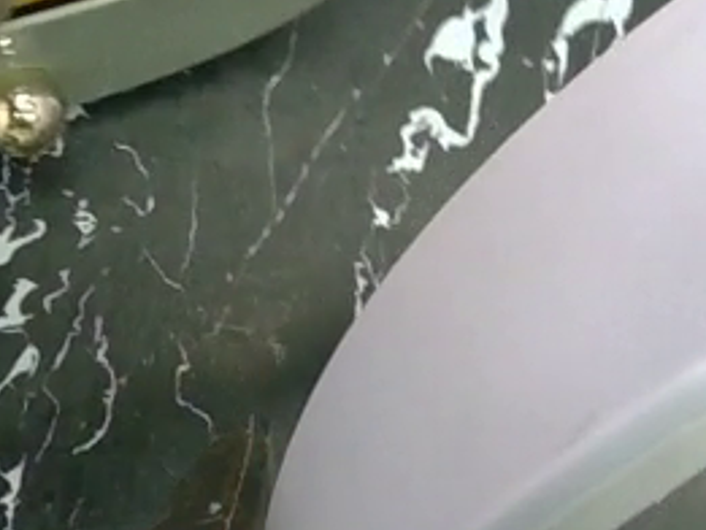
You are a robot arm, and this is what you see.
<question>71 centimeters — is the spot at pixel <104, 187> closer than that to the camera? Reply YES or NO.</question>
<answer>YES.</answer>
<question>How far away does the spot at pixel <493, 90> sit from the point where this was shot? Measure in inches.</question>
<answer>14.4 inches.</answer>
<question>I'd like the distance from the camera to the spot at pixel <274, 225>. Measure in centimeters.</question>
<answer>35.3 centimeters.</answer>
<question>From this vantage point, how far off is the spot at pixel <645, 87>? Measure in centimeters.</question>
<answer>7.8 centimeters.</answer>
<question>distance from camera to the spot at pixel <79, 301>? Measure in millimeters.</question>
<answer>344 millimeters.</answer>
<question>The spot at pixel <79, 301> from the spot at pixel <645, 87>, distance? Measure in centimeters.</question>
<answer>28.5 centimeters.</answer>
